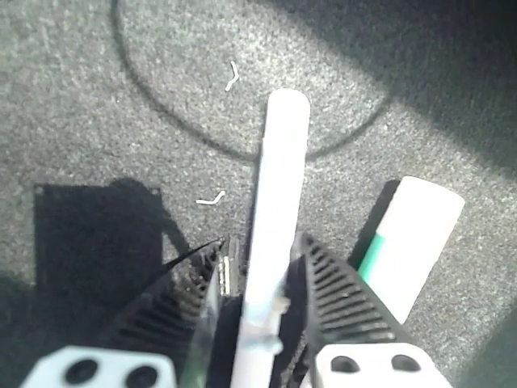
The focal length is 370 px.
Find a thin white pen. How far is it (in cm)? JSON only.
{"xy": [279, 170], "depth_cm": 12.0}
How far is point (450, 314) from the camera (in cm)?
13.9
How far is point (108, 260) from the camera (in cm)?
12.1
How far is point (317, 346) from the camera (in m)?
0.081
